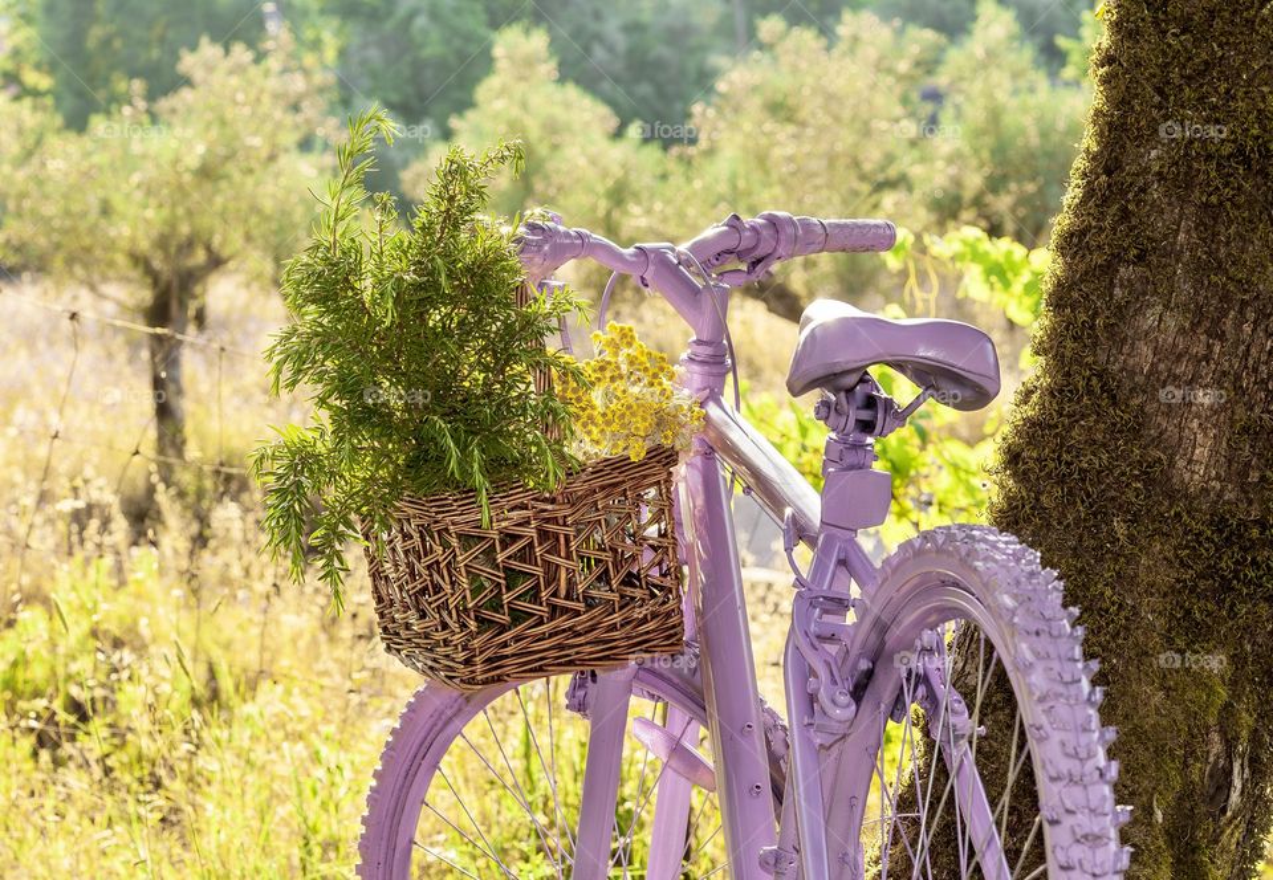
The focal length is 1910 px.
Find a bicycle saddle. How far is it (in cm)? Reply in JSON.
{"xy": [893, 347], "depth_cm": 186.1}
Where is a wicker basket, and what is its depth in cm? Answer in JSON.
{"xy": [535, 578], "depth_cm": 190.8}
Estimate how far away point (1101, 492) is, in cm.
220.5
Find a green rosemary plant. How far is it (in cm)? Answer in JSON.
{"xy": [407, 359], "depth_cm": 186.1}
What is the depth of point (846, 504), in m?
1.95
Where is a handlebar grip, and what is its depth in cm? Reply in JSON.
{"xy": [844, 236], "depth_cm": 219.7}
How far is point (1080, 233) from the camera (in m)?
2.23
